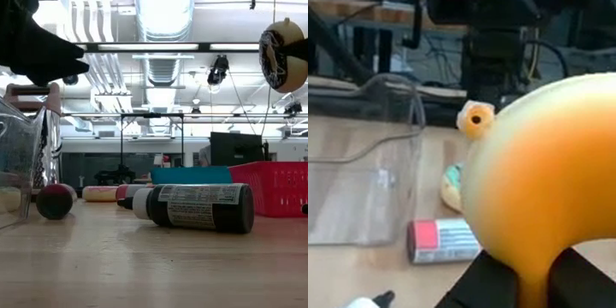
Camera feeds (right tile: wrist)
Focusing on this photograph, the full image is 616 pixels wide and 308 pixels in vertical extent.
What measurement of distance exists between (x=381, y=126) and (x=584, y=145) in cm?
58.1

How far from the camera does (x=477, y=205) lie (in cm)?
9.9

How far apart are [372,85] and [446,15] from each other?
29.3cm

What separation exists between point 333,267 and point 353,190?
0.06m

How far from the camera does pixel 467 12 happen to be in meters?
0.38

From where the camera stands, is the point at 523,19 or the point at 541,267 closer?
the point at 541,267

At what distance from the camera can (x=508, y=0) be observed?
14.01 inches

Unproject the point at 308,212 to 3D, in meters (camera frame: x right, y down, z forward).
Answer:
(-0.120, 0.046, 0.383)

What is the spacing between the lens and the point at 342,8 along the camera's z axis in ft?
5.26

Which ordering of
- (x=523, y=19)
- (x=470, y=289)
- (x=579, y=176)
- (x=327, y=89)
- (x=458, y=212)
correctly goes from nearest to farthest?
1. (x=470, y=289)
2. (x=579, y=176)
3. (x=523, y=19)
4. (x=458, y=212)
5. (x=327, y=89)

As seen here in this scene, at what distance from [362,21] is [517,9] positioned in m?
1.34

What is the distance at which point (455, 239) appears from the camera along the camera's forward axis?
1.273 feet

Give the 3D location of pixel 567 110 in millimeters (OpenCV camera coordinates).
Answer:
(22, -9, 100)

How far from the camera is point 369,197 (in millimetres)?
388

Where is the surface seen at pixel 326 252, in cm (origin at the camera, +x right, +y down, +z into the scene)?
(-11.0, 8.1, 39.5)

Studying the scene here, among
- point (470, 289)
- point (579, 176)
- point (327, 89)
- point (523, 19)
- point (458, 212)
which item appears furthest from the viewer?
point (327, 89)

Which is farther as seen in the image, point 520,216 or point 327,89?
point 327,89

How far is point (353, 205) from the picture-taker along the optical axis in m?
0.39

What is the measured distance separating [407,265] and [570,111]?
31.6 centimetres

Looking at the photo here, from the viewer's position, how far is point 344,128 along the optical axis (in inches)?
25.25

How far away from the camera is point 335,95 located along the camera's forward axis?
0.68 metres

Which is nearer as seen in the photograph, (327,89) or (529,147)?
(529,147)
